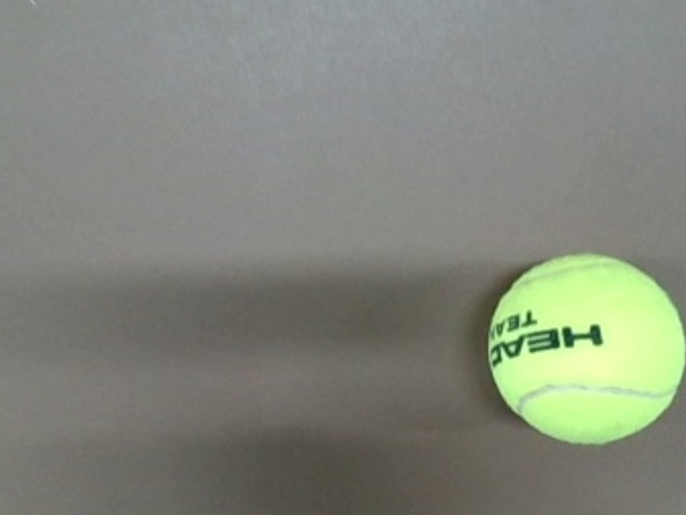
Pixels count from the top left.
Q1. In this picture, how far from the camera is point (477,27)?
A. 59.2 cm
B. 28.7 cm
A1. B

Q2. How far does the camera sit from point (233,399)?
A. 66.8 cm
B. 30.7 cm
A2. B

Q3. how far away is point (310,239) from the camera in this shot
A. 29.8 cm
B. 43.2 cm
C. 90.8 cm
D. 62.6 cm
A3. A

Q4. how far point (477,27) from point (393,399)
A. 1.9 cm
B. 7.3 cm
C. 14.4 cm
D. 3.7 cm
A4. C

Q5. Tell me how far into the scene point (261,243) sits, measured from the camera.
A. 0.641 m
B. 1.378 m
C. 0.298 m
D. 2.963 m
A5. C

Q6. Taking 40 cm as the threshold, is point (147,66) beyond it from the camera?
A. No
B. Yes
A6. A

